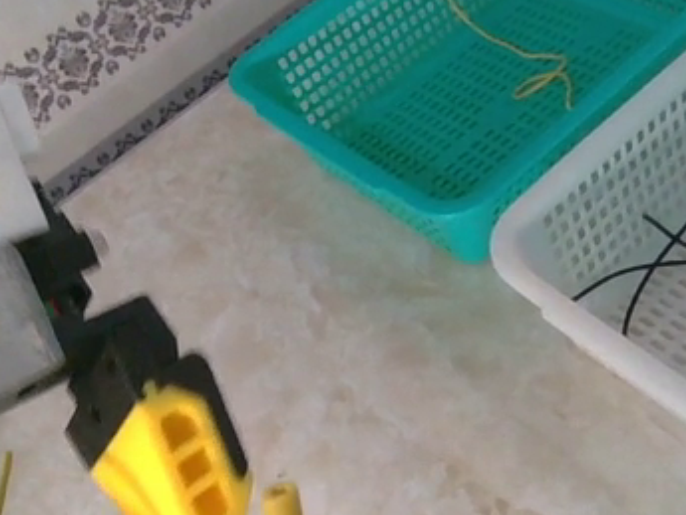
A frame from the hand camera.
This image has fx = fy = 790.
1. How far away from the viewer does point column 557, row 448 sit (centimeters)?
46.9 centimeters
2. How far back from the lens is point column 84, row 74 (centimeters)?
78.1 centimeters
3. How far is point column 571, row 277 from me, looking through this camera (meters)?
0.495 meters
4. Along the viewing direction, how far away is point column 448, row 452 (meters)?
0.485 meters
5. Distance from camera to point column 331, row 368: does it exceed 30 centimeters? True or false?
true
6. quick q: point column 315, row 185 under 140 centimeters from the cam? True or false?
true
